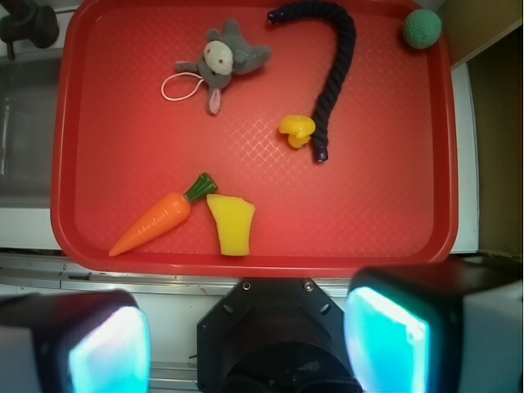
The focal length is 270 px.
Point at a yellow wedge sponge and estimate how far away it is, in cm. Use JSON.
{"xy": [229, 224], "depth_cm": 25.6}
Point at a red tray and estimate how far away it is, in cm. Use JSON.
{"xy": [82, 99], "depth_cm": 29.0}
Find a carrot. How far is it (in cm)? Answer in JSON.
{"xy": [155, 215], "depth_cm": 26.0}
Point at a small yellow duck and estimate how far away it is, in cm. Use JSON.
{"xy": [297, 129], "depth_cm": 27.5}
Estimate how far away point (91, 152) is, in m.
0.287
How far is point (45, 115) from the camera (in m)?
0.291
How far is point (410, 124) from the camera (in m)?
0.302
